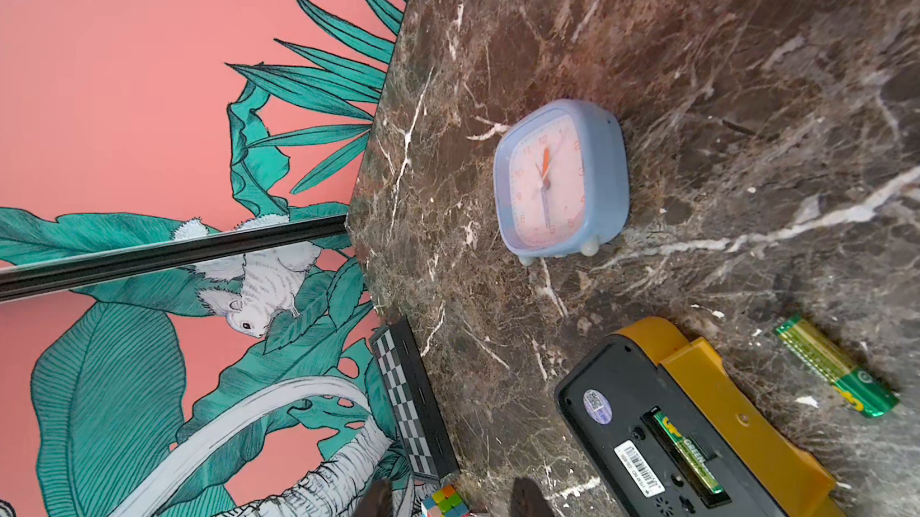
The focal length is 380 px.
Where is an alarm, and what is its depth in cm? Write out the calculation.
Position in the image: (562, 190)
Edges: (494, 189), (627, 170)
Apparent span = √((627 − 494)² + (189 − 170)²) = 134 px
Real span ≈ 9.6 cm
Depth = focal length × real span / apparent span = 380 × 9.6 / 134 = 27.2 cm
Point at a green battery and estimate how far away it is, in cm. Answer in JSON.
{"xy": [868, 395], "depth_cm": 16.4}
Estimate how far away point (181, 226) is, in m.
0.666
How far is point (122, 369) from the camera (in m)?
0.621
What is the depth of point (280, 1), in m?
0.404
